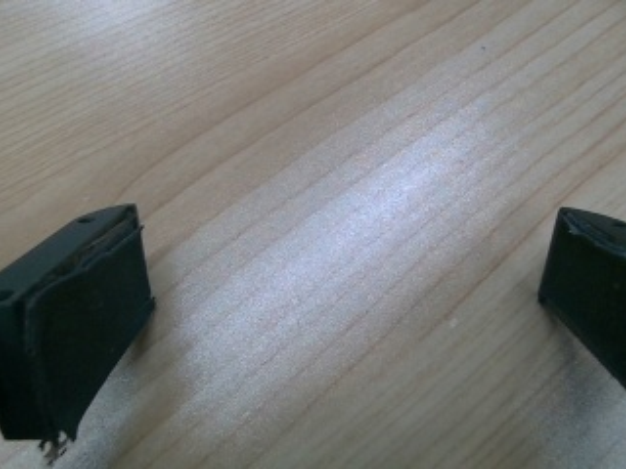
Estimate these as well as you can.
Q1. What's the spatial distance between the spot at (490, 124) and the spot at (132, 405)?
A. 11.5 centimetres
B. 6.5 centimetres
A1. A

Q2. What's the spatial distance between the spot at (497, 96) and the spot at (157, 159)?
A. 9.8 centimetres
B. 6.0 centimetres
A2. A

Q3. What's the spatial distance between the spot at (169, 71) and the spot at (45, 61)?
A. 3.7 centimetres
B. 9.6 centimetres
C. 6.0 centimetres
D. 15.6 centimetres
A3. A

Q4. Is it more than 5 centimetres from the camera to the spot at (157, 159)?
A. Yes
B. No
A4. A

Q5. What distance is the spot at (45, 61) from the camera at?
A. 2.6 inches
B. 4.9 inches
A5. B

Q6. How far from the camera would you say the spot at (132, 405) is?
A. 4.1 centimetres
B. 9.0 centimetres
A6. B

